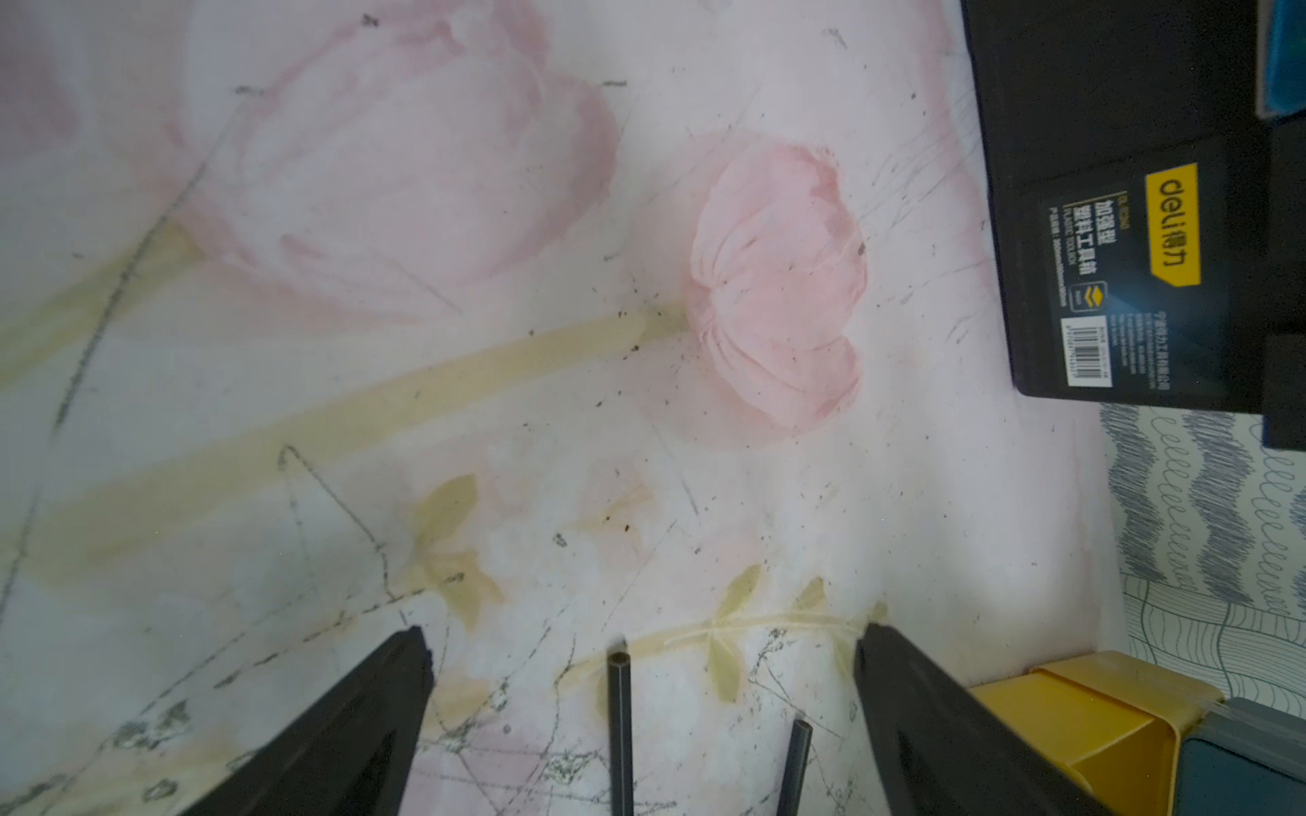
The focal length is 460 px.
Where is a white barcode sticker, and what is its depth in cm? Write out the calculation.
Location: (1085, 341)
Edge pixels: (1083, 318), (1089, 387)
Span in the image = sqrt((1089 - 1083)^2 + (387 - 318)^2) = 69 px
Real span: about 4.0 cm
Distance from the camera = focal length * real span / span in the image = 460 * 4.0 / 69 = 26.7 cm
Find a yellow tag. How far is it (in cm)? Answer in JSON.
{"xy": [1172, 185], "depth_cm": 21.4}
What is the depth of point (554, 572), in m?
0.135
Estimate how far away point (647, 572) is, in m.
0.153
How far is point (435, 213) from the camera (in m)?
0.114
